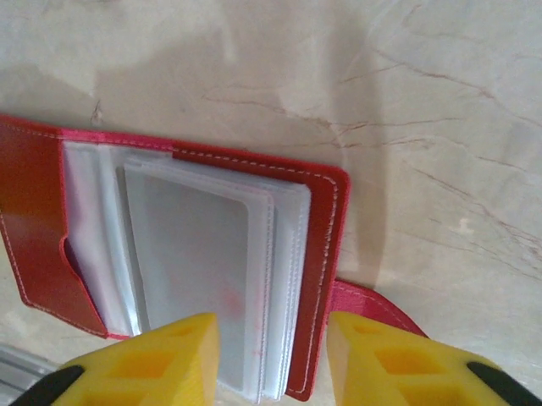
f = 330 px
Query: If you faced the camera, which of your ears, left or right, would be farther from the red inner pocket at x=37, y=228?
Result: left
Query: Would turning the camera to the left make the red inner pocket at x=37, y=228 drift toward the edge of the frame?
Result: no
